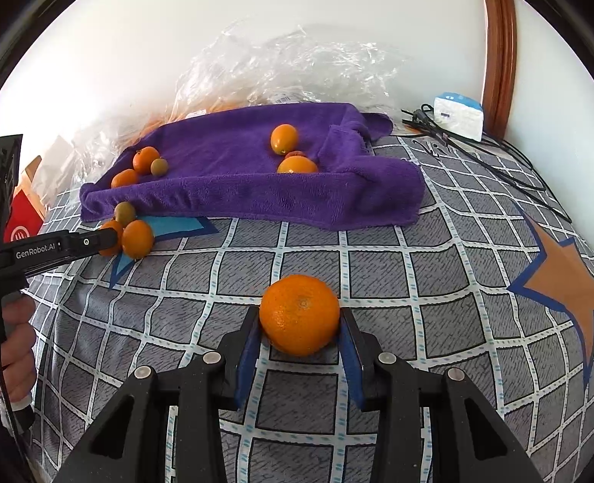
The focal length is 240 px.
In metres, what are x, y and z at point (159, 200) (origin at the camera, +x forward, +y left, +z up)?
(0.193, 0.129, 0.040)

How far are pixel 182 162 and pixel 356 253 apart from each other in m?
0.26

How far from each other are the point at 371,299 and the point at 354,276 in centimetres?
1.8

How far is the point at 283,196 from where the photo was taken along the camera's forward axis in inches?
6.61

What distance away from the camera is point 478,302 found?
0.10 metres

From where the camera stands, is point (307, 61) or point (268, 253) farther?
point (307, 61)

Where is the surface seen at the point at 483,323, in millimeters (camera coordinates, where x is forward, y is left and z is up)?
(95, -104, -44)

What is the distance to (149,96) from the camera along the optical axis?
1.340ft

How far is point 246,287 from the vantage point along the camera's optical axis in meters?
0.14

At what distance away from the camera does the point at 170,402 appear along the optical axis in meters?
0.06

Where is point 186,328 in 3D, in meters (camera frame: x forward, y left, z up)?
(0.126, 0.068, -0.052)

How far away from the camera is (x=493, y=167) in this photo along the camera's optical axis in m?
0.23

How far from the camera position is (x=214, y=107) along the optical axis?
359 mm

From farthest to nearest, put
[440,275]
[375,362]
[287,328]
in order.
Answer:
1. [440,275]
2. [287,328]
3. [375,362]

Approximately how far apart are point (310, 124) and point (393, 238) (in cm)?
21.7

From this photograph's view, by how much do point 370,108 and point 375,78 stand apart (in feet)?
0.21

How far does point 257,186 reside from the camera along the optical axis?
0.550ft

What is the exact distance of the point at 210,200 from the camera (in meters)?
0.18

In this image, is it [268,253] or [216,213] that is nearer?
[268,253]

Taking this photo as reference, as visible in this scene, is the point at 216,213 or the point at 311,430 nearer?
the point at 311,430

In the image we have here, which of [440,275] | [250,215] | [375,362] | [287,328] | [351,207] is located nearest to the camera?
[375,362]

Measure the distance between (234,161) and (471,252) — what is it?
0.25m

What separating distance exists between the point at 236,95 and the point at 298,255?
14.98 inches
